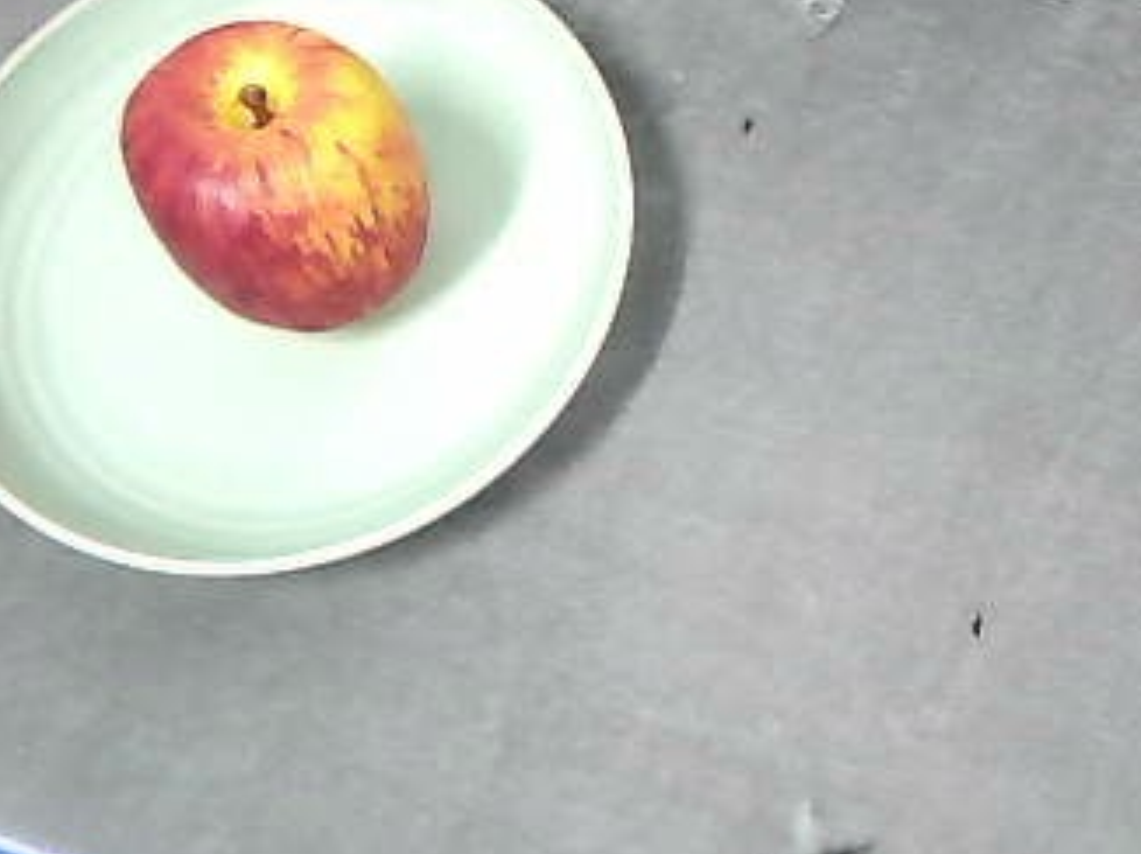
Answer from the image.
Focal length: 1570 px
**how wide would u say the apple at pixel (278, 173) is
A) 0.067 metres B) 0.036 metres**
A

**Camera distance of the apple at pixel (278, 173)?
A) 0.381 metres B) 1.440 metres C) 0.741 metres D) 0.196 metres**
A

